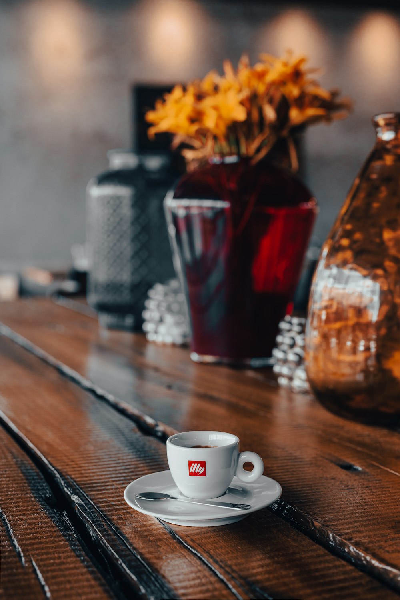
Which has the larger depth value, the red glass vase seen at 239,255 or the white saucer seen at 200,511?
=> the red glass vase
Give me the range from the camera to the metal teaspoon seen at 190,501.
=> 81.3 cm
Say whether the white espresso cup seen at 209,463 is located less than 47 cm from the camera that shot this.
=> no
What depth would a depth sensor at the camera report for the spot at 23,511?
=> 82.8 cm
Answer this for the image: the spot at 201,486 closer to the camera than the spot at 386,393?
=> yes
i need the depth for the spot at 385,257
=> 98.4 cm
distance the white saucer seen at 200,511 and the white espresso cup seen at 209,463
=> 3.8 cm
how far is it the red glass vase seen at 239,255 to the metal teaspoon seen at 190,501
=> 49.1 cm
